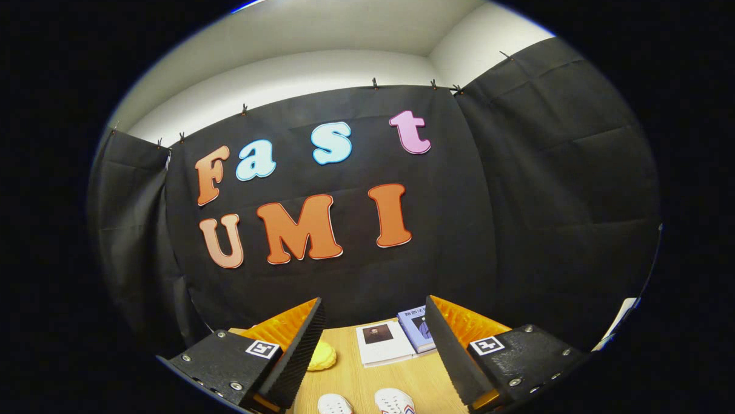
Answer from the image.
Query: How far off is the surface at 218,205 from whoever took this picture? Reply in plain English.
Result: That's 793 millimetres.
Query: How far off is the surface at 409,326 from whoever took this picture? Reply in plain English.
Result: That's 512 millimetres.
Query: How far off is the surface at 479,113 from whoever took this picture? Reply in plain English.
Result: That's 861 millimetres.
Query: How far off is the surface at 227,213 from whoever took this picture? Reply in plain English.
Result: That's 792 millimetres.
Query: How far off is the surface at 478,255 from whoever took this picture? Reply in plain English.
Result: That's 846 millimetres.
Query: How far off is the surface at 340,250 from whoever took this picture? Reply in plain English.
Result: That's 803 millimetres.
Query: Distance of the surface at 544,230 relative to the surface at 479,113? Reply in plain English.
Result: Roughly 772 millimetres.
